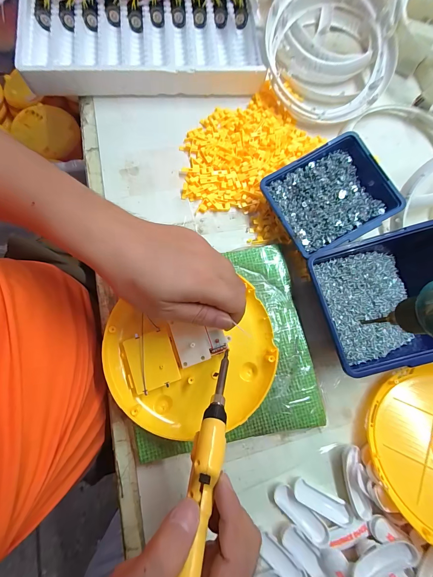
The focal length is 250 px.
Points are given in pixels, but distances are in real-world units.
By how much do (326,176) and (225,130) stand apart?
16.6 centimetres

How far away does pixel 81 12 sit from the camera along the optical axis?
37.5 cm

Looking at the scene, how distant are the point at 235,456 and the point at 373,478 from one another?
0.511ft

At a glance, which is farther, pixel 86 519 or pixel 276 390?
pixel 86 519

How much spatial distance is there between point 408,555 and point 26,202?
1.604 feet

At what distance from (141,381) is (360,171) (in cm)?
37.3

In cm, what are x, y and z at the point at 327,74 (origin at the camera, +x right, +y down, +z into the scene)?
(17.6, -33.8, 39.6)

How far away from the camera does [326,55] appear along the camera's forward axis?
38.5 cm

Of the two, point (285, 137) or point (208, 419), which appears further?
point (285, 137)

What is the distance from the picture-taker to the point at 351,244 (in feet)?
0.955

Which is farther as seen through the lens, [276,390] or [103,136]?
[103,136]

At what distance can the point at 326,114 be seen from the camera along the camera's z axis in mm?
376

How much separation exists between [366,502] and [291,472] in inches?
3.25

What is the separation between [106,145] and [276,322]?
13.50 inches

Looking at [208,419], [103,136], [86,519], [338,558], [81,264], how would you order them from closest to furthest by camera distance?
[208,419], [338,558], [103,136], [81,264], [86,519]

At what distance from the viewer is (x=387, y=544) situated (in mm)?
261

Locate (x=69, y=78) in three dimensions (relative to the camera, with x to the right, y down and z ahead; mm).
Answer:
(-203, -290, 346)

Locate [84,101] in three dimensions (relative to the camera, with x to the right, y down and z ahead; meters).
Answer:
(-0.199, -0.281, 0.377)

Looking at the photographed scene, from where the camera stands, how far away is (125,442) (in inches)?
11.32

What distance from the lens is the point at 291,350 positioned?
12.07 inches

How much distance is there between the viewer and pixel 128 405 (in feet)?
0.854

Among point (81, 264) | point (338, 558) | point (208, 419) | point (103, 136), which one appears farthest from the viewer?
point (81, 264)

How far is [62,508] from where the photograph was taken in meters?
0.859
